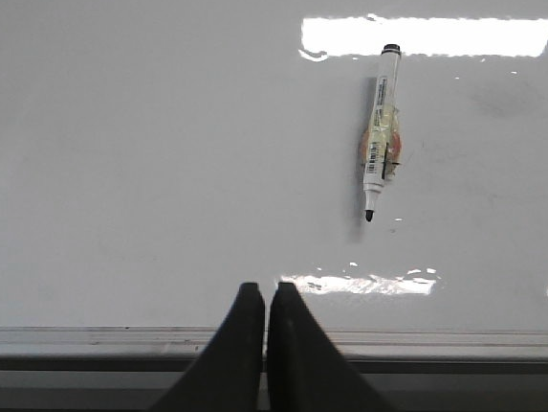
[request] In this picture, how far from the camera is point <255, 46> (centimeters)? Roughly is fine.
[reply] about 38cm
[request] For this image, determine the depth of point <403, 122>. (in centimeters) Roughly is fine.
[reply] about 37cm
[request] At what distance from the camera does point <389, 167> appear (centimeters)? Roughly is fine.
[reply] about 34cm
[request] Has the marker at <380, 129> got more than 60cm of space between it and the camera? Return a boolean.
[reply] false
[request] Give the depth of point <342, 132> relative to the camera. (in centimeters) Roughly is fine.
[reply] about 36cm
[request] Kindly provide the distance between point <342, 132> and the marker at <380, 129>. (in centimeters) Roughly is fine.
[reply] about 3cm
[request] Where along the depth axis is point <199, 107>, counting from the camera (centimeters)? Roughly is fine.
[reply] about 36cm
